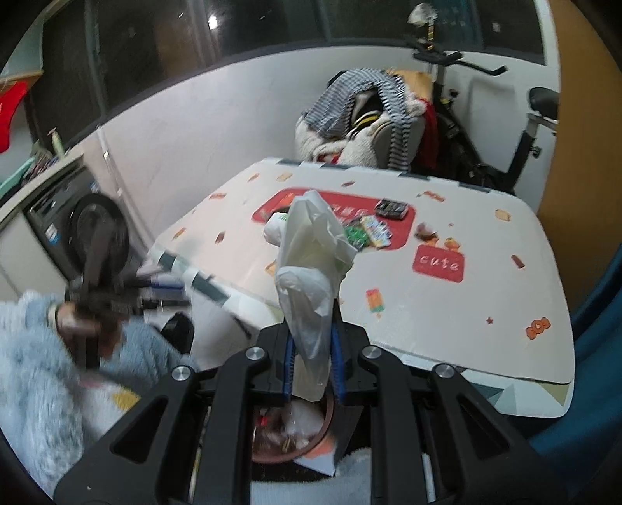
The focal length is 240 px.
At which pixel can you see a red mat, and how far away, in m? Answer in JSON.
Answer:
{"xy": [404, 229], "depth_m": 0.464}

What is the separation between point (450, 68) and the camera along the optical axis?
98.5 centimetres

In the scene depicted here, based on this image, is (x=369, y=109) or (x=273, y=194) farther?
(x=369, y=109)

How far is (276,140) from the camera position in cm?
127.9

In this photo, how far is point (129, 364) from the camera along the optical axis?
1.023 ft

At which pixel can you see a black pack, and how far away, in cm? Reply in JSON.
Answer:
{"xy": [391, 208], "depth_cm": 50.2}

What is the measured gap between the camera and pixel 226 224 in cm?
59.4

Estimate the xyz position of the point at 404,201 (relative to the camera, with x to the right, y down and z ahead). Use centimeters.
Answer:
(22.5, -11.6, 54.5)

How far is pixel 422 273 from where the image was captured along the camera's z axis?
370 mm

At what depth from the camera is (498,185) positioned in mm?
808

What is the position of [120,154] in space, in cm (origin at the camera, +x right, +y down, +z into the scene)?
(-111.9, -55.3, 98.7)

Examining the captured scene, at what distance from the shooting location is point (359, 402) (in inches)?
2.66

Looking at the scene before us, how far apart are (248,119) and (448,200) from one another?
1113mm

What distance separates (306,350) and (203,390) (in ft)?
0.161

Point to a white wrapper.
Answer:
[274, 229]

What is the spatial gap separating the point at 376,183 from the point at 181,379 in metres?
0.652

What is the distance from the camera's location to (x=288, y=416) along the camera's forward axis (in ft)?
1.603

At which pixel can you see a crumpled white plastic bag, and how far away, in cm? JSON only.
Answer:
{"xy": [311, 264], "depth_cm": 10.3}

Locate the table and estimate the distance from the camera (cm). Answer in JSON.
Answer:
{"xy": [467, 311], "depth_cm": 29.5}

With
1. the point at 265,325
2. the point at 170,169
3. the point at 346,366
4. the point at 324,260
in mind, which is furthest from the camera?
the point at 170,169

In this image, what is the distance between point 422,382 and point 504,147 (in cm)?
143.4

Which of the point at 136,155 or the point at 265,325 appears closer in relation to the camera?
the point at 265,325

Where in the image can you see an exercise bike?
[520, 157]
